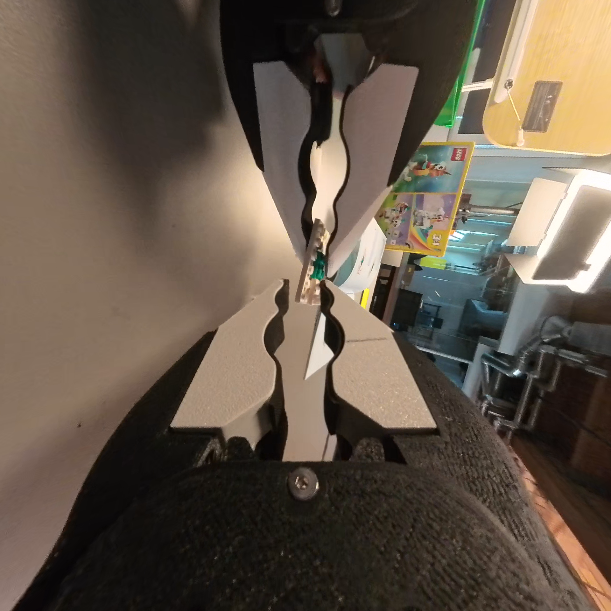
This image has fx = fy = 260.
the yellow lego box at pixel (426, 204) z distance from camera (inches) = 18.4
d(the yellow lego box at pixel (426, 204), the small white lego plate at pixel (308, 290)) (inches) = 16.6
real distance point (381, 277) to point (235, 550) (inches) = 129.9
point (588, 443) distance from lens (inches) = 122.1
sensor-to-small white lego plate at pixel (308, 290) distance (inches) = 5.9
